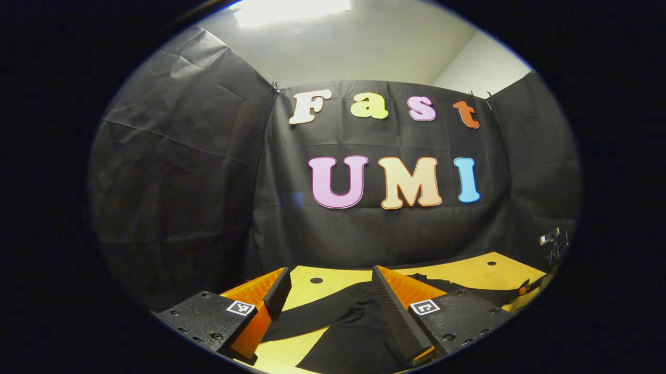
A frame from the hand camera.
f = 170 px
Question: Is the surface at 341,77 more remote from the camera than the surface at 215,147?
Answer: yes

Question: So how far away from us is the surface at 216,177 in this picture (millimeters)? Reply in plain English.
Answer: Approximately 591mm.

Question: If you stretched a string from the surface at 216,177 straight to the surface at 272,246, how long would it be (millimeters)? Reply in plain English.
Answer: Looks like 526mm.

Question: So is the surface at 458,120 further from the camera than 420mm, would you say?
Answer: yes

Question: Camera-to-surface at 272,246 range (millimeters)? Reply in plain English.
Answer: It's roughly 847mm from the lens.

